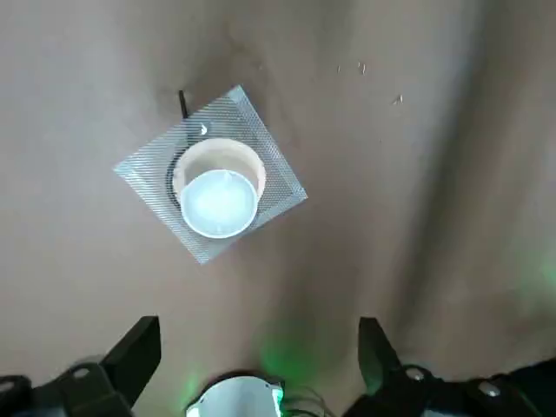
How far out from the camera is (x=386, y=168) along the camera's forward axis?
0.503 metres

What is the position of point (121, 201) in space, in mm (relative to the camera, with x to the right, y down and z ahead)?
(-200, -15, 424)

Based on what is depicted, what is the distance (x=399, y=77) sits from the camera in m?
0.442

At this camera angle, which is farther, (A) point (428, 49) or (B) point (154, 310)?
(B) point (154, 310)

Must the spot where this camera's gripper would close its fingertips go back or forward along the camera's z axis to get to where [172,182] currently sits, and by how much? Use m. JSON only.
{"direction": "forward", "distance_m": 0.142}

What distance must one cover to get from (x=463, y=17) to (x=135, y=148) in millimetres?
442

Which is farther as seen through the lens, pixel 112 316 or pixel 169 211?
pixel 112 316

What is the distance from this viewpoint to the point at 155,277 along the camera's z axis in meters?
0.489

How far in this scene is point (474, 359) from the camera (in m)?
0.836

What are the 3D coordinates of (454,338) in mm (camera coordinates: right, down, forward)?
(402, 287, 767)

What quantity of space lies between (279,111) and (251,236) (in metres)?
0.184

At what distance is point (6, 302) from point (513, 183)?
80.8cm

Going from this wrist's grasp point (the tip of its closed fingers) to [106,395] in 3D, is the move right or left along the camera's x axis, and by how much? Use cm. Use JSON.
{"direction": "left", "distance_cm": 3.3}

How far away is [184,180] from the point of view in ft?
0.976

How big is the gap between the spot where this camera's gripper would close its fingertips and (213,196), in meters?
0.155

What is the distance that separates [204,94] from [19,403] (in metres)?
0.357

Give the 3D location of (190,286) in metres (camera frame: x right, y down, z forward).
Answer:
(-0.135, 0.111, 0.512)

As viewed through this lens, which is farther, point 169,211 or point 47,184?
point 47,184

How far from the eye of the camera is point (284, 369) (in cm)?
66.3

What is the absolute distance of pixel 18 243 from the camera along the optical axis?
416 millimetres

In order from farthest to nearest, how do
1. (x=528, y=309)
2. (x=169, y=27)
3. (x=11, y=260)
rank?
(x=528, y=309)
(x=11, y=260)
(x=169, y=27)

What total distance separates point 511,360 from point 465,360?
173 mm

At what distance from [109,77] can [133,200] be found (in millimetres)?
146

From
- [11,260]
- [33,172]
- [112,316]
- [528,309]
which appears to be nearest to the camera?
[33,172]

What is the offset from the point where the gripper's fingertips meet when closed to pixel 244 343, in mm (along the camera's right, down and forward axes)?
(-54, 181, 442)

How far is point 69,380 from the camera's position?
0.093 meters

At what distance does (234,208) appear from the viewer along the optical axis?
29.8 cm
